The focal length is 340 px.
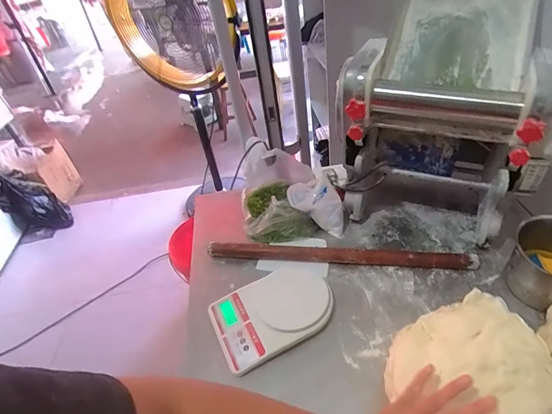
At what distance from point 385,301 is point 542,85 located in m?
0.44

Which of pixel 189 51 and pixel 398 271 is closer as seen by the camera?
pixel 398 271

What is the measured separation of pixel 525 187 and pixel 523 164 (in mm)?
46

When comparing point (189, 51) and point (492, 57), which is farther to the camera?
point (189, 51)

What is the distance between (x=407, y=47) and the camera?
0.68 metres

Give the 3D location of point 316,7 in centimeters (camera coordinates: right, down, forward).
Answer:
(17.3, -81.3, 141.8)

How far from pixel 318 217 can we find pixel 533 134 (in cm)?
42.9

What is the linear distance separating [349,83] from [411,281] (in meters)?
0.40

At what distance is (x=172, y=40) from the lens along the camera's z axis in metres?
1.72

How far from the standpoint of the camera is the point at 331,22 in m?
1.18

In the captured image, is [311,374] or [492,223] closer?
[311,374]

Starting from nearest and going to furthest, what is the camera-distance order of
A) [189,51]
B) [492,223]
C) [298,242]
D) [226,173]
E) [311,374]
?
[311,374]
[492,223]
[298,242]
[189,51]
[226,173]

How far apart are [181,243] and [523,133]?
4.075ft

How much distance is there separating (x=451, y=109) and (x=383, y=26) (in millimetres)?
690

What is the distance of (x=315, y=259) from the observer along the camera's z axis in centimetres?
71.9

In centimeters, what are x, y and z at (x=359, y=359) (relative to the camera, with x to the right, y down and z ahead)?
(14.5, 26.3, 55.9)

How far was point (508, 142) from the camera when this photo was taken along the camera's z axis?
0.53 metres

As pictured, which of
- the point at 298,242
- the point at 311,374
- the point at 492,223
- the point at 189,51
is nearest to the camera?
the point at 311,374

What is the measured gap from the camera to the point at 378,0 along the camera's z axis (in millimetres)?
1042

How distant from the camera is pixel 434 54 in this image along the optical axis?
676 mm

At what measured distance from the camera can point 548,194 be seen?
657 mm

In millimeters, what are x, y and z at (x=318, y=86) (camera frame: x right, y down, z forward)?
(229, -619, 1773)

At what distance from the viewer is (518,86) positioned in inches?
21.67
